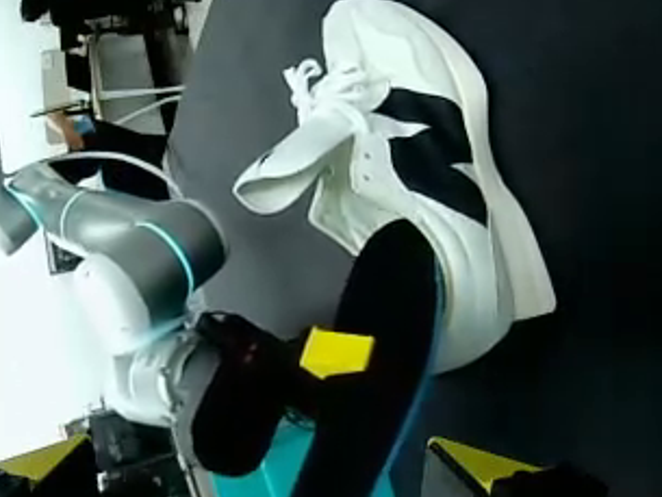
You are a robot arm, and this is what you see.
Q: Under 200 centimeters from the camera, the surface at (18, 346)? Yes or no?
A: no
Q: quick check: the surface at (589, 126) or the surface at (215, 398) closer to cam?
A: surface at (589, 126)
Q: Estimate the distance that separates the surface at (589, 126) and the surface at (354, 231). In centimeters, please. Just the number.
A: 17.0
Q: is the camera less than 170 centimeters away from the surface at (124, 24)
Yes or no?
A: no
